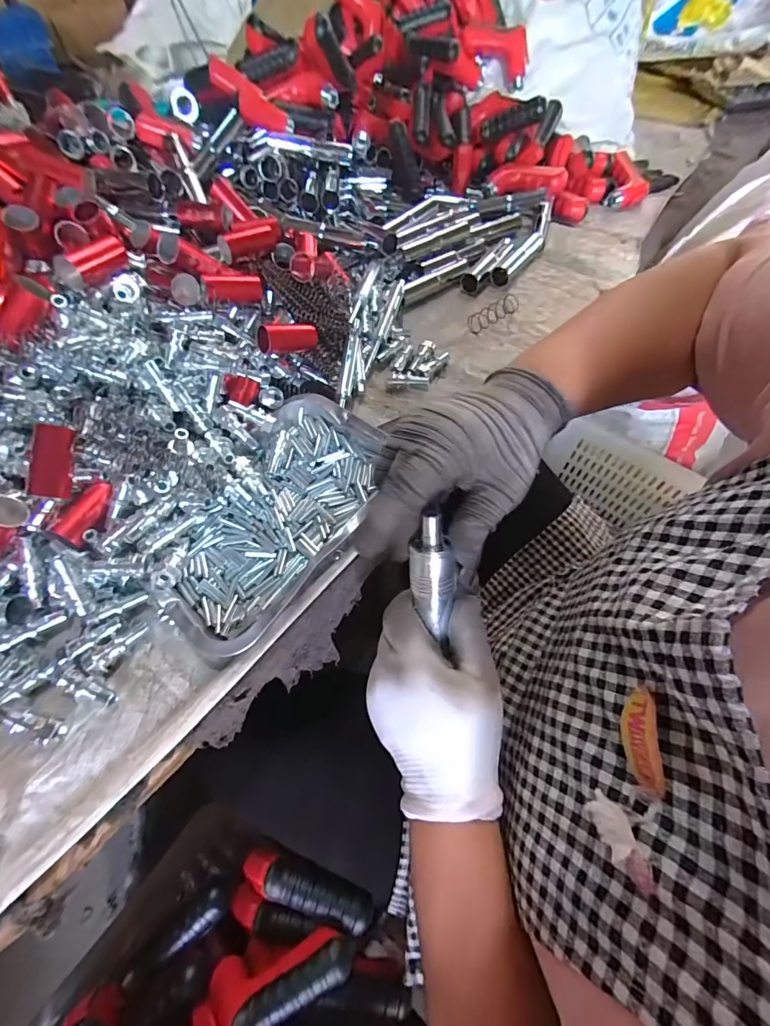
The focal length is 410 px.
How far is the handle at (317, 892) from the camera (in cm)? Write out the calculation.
Endpoints: (243, 863), (373, 915)
Actual size ≈ 13.3 cm
Size in pixels = √((373 - 243)² + (915 - 863)²) = 140 px
Distance from the camera = focal length × actual size / size in pixels = 410 × 13.3 / 140 = 39.0 cm
